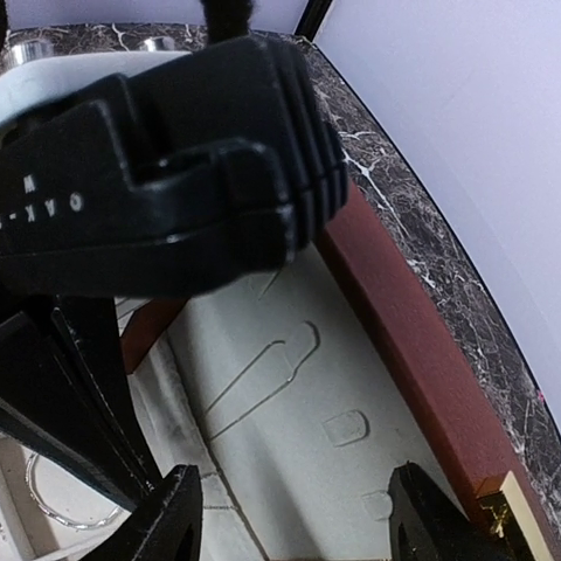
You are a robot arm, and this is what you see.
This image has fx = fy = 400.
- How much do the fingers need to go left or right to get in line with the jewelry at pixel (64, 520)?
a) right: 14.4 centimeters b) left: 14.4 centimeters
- b)
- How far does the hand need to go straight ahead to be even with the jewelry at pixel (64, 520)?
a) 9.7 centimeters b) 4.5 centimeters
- b)
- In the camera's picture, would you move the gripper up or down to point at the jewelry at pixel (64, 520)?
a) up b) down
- b)
